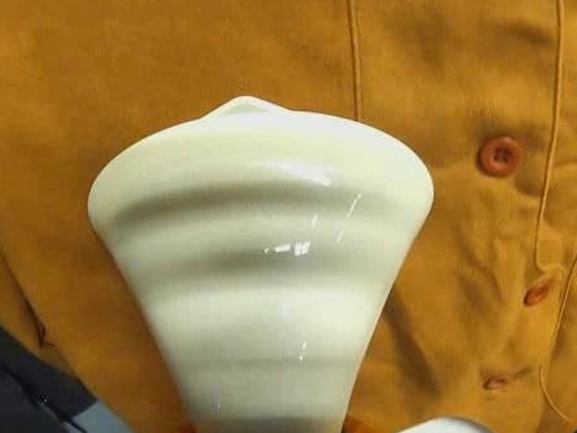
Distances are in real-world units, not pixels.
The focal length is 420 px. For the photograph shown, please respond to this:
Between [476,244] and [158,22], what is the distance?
13.2 centimetres

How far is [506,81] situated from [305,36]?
62 mm

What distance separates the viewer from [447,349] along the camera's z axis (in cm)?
16.9

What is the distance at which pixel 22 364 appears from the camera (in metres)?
0.764

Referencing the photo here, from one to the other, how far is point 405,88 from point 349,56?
1.9cm

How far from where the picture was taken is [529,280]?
0.152m

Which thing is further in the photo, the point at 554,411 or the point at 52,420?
the point at 52,420

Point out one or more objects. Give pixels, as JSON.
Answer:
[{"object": "cream-white garment steamer", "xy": [262, 268]}]

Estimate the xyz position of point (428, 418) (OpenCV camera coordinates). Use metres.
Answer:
(0.082, 0.130, 0.203)

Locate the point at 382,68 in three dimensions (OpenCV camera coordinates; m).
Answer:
(0.027, -0.048, 0.110)

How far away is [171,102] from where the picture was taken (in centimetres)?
10.8

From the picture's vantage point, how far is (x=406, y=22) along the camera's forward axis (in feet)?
0.333

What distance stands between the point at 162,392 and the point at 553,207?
192 mm

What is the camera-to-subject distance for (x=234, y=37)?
101 millimetres

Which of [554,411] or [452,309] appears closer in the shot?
[452,309]

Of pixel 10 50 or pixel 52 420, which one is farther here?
pixel 52 420

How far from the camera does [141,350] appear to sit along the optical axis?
6.24 inches

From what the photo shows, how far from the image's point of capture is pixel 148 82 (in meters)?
0.104
